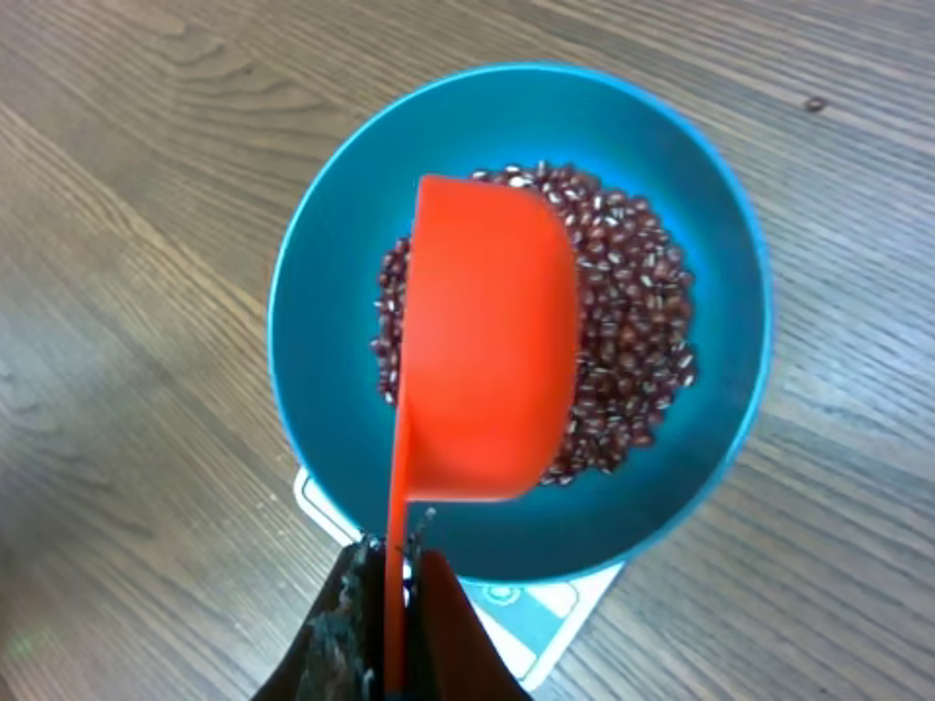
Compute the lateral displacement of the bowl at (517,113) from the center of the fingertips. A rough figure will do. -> 4 cm right
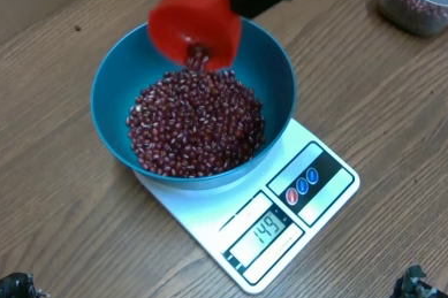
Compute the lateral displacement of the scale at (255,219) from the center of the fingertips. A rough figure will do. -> 3 cm right
